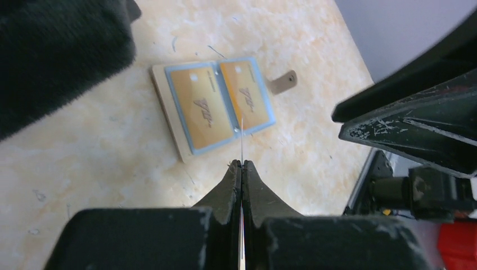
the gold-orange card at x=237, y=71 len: 85 millimetres.
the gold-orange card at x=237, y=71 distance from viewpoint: 307 millimetres.
